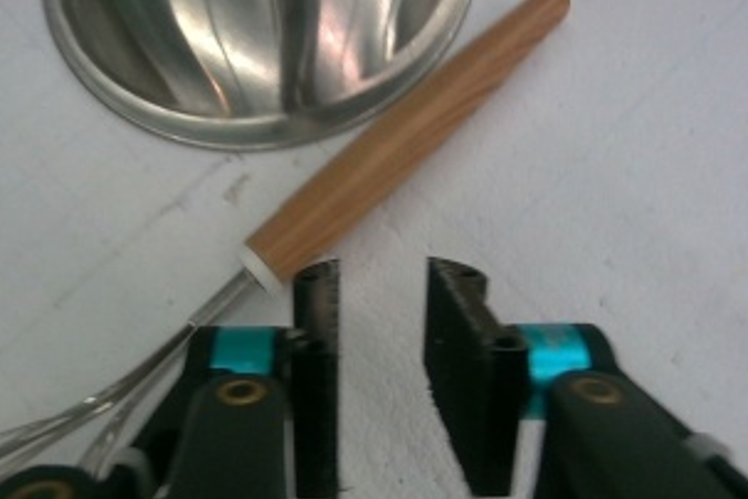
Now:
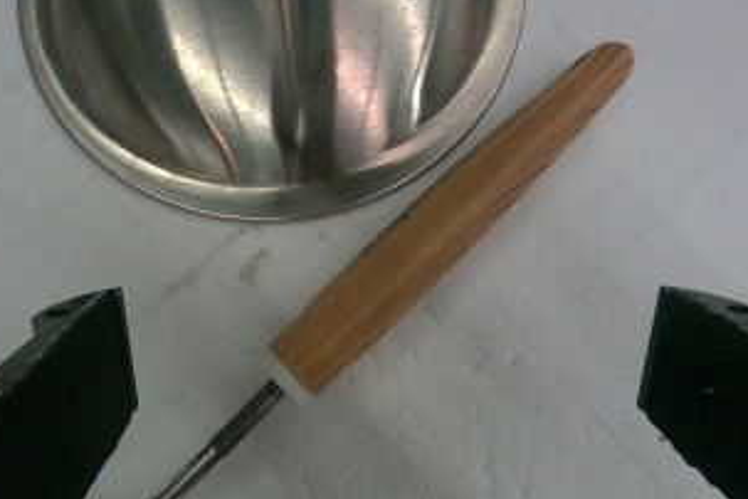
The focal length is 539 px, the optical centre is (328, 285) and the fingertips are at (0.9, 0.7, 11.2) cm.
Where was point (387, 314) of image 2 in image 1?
[346, 211]
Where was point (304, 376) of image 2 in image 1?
[271, 259]
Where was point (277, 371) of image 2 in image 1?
[249, 259]
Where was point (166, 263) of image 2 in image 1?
[160, 187]
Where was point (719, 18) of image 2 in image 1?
out of view
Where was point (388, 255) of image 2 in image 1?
[345, 160]
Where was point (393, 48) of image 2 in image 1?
out of view
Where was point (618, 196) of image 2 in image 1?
[565, 122]
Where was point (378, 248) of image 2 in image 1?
[338, 157]
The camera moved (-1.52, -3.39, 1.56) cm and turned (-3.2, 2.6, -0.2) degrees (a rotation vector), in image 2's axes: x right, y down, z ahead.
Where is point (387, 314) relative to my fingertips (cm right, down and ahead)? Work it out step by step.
In image 1: (346, 211)
Lens distortion: small
Corrected for the turn = (346, 211) rotated by (3.2, -2.6, 0.2) degrees = (322, 180)
Shift in y = 180 − 314 = -134 px
Pixels from centre = 180 − 285 = -105 px
Depth = (focal length × move down − pixels from centre × move ahead) ÷ shift = (539 × (-3.39) − (-105) × 1.56) ÷ (-134) = (-1827.21 − (-163.8)) ÷ (-134) = -1663.41 ÷ (-134) = 12.4 cm
Right of the camera = (x − centre x) × depth ÷ focal length = (387 − 328) × 12.4 ÷ 539 = 1.4 cm
Down from the camera = (y − centre y) × depth ÷ focal length = (314 − 285) × 12.4 ÷ 539 = 0.7 cm
Offset = (right, down, depth) − fingertips = (1.4, 0.7, 12.4) − (0.9, 0.7, 11.2) = (0.5, 0.0, 1.2) cm
Between the fingers? maybe
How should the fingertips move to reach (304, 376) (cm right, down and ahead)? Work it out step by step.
In image 1: (271, 259)
Lens distortion: small
Corrected for the turn = (271, 259) rotated by (3.2, -2.6, 0.2) degrees = (246, 228)
Shift in y = 228 − 376 = -148 px
Pixels from centre = 228 − 285 = -57 px
Depth = (focal length × move down − pixels from centre × move ahead) ÷ shift = (539 × (-3.39) − (-57) × 1.56) ÷ (-148) = (-1827.21 − (-88.92)) ÷ (-148) = -1738.29 ÷ (-148) = 11.7 cm
Right of the camera = (x − centre x) × depth ÷ focal length = (304 − 328) × 11.7 ÷ 539 = -0.5 cm
Down from the camera = (y − centre y) × depth ÷ focal length = (376 − 285) × 11.7 ÷ 539 = 2.0 cm
Offset = (right, down, depth) − fingertips = (-0.5, 2.0, 11.7) − (0.9, 0.7, 11.2) = (-1.4, 1.3, 0.5) cm
Between the fingers? maybe
